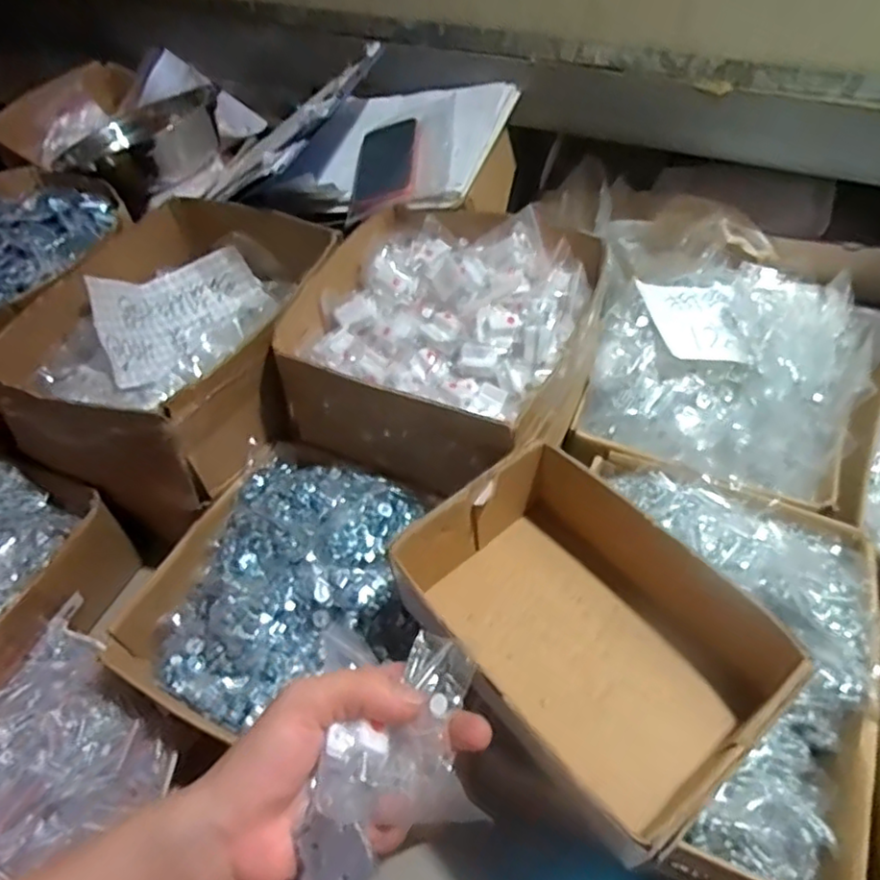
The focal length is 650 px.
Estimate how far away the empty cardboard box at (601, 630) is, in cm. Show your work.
Opposite edges: (413, 523), (730, 774)
Real size ≈ 30.3 cm
Apparent size = √((730 - 413)² + (774 - 523)²) = 404 px
Distance from the camera = focal length · real size / apparent size = 650 · 30.3 / 404 = 48.8 cm
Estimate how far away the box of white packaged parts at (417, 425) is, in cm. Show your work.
Opposite edges: (273, 346), (595, 346)
Real size ≈ 34.5 cm
Apparent size = 595 - 273 = 322 px
Distance from the camera = focal length · real size / apparent size = 650 · 34.5 / 322 = 69.6 cm
